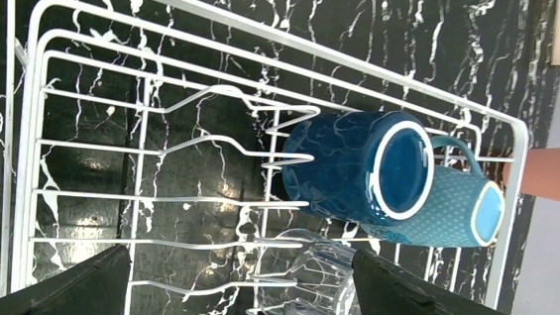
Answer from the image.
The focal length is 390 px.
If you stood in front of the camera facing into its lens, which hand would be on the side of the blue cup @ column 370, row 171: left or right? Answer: left
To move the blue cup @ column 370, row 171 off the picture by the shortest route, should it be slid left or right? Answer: right
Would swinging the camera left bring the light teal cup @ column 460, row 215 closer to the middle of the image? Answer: no
